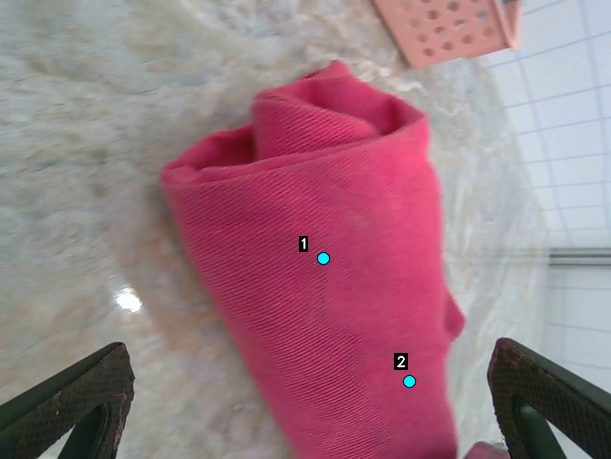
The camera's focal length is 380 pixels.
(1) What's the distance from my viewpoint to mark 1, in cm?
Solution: 13.2 cm.
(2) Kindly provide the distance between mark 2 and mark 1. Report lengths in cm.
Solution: Best guess: 6.5 cm.
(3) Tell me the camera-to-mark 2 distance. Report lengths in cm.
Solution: It's 15.1 cm away.
